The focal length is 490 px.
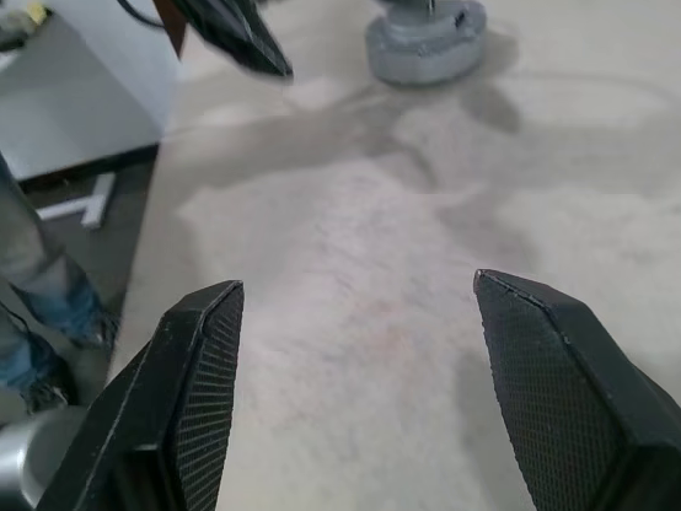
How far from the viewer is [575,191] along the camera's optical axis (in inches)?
9.59

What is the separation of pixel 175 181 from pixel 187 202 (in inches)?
1.08

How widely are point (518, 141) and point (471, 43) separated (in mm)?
89

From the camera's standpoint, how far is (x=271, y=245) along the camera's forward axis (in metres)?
0.26

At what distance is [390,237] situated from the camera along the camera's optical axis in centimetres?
24.6

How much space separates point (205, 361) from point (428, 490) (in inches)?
4.88

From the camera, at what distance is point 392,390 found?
0.19 m

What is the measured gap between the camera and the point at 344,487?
0.17 meters

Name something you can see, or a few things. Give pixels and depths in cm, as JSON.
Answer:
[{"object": "grey round disc", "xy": [427, 39], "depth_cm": 32.1}]

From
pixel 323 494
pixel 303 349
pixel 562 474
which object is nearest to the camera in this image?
pixel 562 474

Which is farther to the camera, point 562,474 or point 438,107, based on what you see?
point 438,107

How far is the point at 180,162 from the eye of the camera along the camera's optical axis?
0.33 m

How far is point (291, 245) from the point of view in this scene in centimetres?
25.7

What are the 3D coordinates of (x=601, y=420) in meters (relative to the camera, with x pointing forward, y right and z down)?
(0.063, 0.033, 0.021)

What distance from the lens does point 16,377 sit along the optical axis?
3.232 feet

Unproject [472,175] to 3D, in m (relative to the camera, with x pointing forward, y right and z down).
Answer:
(0.265, 0.071, -0.043)

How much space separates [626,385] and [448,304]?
0.15 meters
